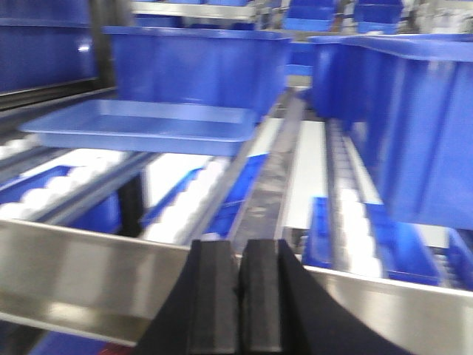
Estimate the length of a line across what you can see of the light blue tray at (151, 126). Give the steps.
Physical size ~ 32.9 cm
Edges: (33, 121), (252, 132)
Size in the image = sqrt((252 - 33)**2 + (132 - 121)**2) = 219 px
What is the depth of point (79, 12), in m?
0.915
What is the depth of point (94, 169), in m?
0.468
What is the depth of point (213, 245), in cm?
10.5
